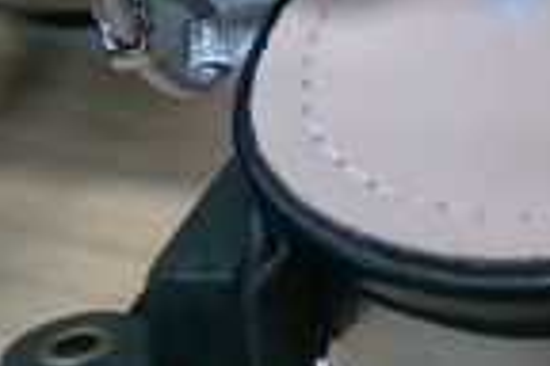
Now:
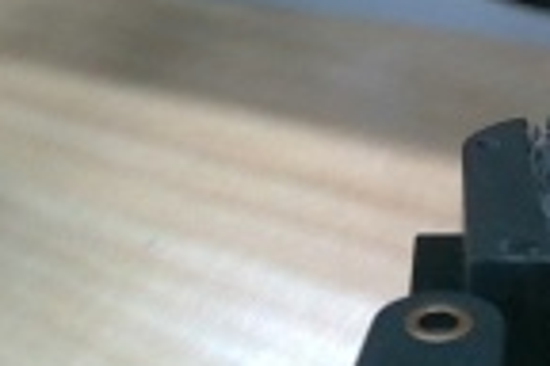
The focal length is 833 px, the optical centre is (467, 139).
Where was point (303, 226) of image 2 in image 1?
hidden
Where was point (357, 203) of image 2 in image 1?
hidden
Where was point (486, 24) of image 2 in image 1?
hidden
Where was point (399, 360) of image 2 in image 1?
on the gripper
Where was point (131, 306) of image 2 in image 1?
out of view
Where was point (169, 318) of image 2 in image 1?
out of view
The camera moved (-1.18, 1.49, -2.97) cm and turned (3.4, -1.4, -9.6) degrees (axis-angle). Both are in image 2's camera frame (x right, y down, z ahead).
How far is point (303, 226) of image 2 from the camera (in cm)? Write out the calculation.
Match in image 1: hidden, so can't triangulate
Estimated depth ~ 18.2 cm
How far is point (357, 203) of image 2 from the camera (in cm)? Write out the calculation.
Match in image 1: hidden, so can't triangulate
Estimated depth ~ 18.3 cm
